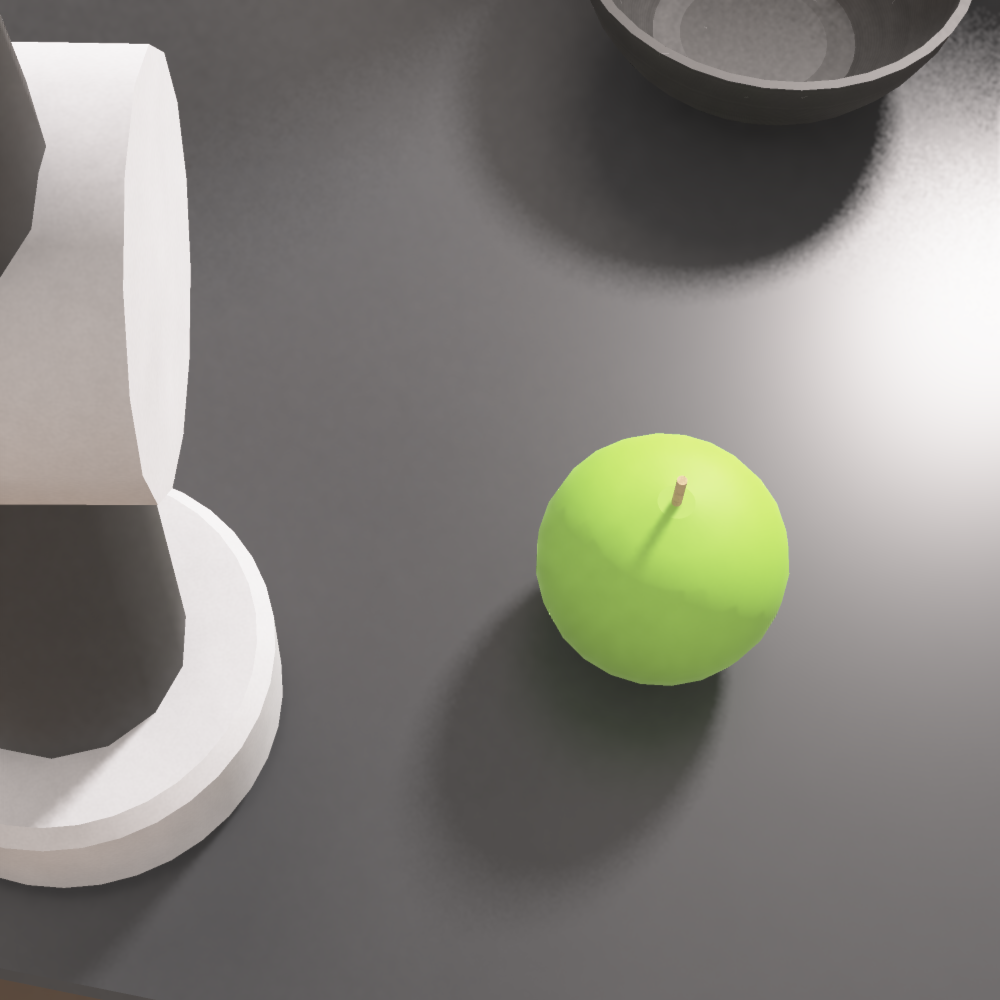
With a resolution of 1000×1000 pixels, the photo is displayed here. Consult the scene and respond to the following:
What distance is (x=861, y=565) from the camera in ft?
1.557

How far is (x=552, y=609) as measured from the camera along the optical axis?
17.03 inches

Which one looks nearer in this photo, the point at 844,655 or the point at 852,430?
the point at 844,655

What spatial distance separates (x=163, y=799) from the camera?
399 mm

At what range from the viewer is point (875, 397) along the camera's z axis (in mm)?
501

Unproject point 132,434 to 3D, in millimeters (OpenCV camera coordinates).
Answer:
(-56, -10, 268)

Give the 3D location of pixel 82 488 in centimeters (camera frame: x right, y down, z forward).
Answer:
(-6.6, -0.2, 28.2)

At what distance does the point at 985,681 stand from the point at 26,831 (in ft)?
0.793

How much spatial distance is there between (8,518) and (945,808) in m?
0.248

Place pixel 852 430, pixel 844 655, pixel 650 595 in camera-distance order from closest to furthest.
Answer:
1. pixel 650 595
2. pixel 844 655
3. pixel 852 430

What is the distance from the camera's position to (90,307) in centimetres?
25.7

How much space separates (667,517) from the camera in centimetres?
41.3

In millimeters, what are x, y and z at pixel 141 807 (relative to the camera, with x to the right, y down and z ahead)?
(-80, 69, 397)

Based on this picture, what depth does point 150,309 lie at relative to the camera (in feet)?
0.925

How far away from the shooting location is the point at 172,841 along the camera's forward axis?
414mm

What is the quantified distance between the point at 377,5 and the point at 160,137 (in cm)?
29.4

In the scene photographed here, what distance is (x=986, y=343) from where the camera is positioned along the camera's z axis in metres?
0.512

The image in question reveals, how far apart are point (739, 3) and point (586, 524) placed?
23.1 centimetres

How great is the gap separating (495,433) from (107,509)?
0.174 m

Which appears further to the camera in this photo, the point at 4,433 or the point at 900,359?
the point at 900,359

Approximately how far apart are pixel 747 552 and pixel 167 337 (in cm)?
16.7

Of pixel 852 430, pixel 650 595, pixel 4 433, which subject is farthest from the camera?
pixel 852 430

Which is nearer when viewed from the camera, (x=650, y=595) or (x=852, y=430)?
(x=650, y=595)
